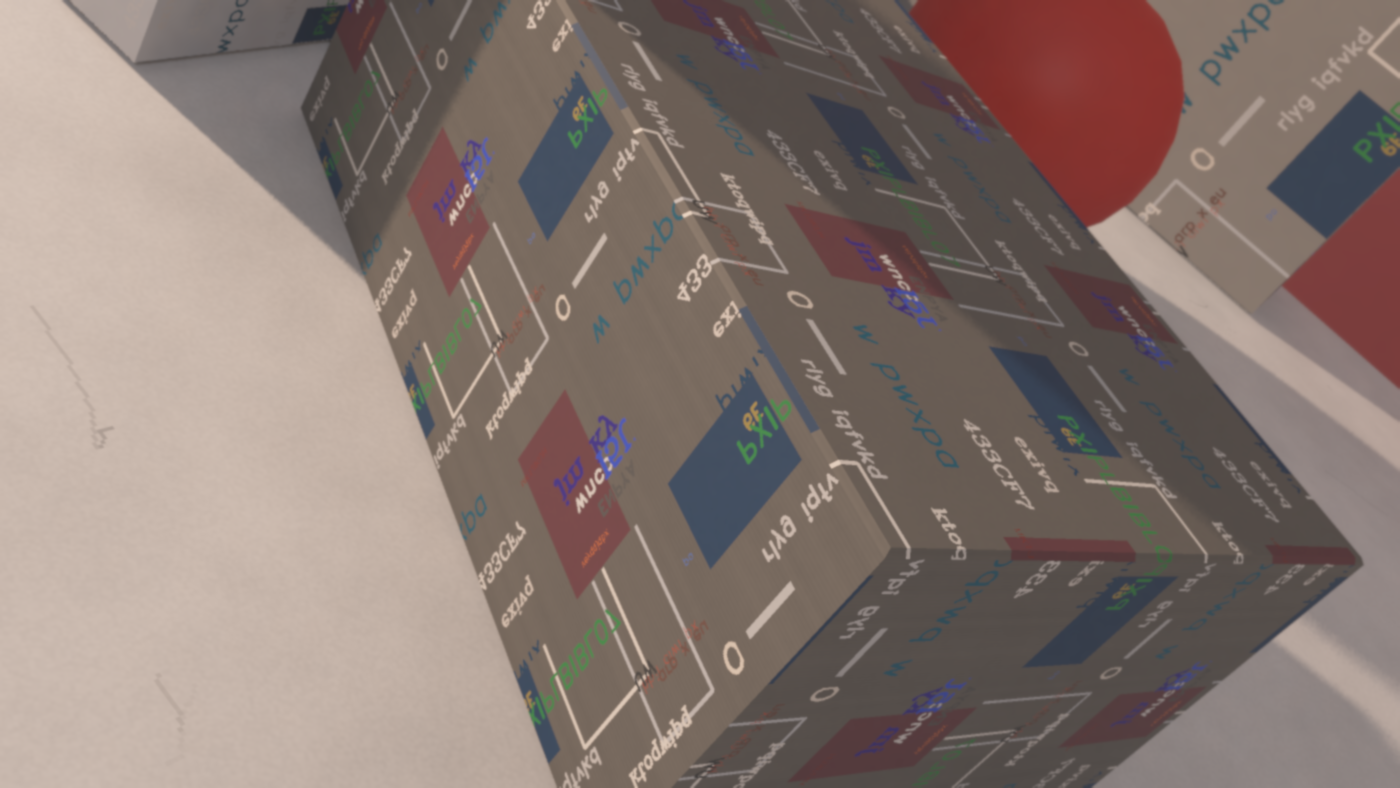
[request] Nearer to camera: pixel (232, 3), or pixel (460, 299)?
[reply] Pixel (460, 299)
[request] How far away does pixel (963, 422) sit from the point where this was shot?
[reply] About 17.0 cm
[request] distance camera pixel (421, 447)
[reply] About 21.5 cm
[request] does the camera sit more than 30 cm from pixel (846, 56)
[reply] No
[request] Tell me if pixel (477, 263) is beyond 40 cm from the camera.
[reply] No
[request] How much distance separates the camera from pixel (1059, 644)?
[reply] About 18.0 cm
